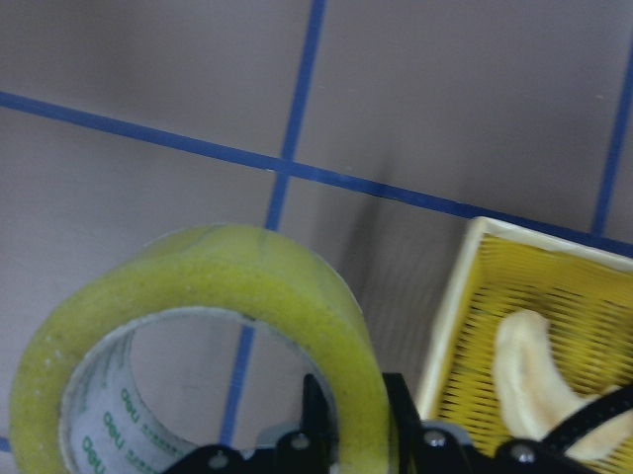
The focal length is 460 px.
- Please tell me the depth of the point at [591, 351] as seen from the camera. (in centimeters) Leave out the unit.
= 32.7
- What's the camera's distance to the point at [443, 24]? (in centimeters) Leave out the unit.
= 32.5
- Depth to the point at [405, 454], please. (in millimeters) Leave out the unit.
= 120
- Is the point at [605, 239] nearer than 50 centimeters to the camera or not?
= Yes.
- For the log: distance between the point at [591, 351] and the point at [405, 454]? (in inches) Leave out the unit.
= 10.7
